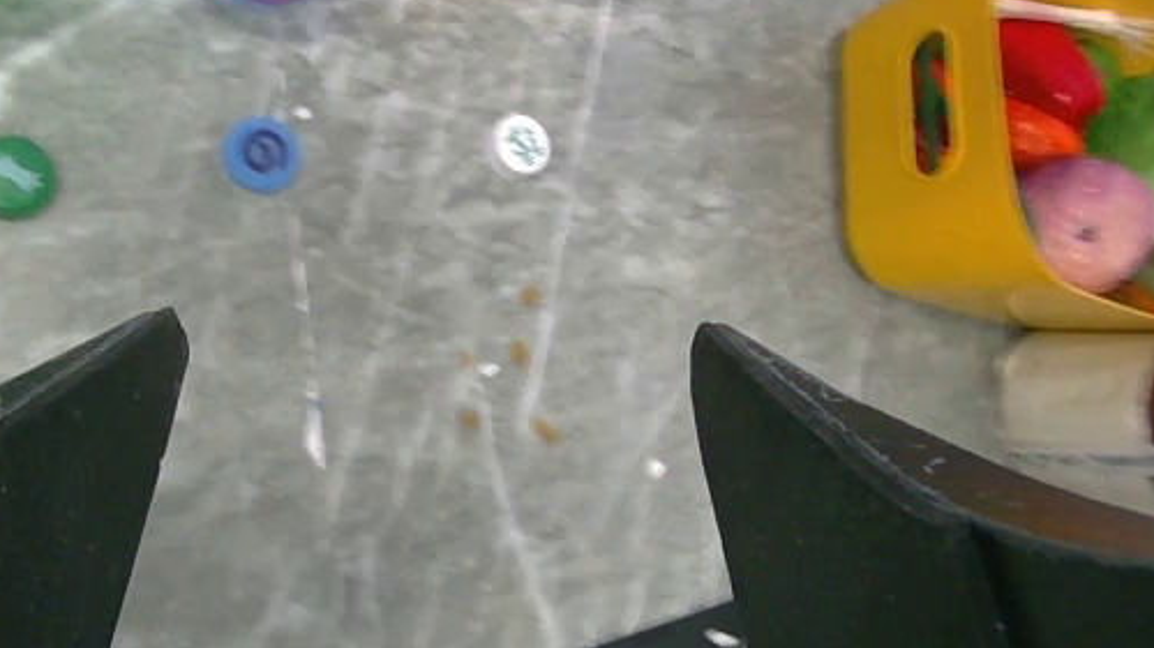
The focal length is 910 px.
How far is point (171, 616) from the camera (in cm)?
33.6
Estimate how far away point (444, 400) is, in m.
0.40
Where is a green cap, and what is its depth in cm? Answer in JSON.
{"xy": [8, 178], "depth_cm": 32.3}
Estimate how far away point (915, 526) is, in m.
0.07
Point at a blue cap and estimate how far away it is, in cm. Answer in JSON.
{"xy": [259, 151], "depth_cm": 37.4}
